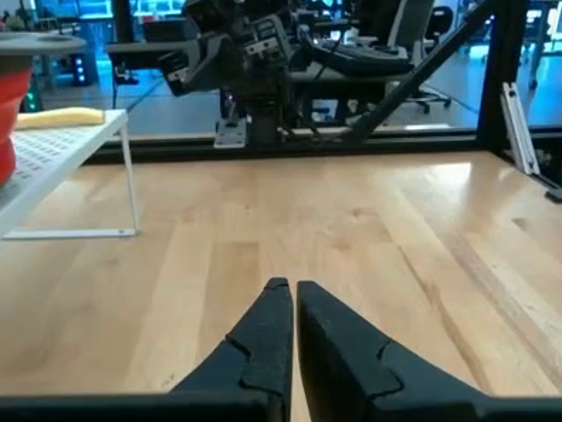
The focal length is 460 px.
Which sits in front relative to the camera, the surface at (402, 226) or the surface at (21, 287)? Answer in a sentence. It's the surface at (21, 287).
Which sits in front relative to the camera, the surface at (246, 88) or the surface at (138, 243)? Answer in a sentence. It's the surface at (138, 243).
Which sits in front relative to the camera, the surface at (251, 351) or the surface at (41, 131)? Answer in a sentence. It's the surface at (251, 351).
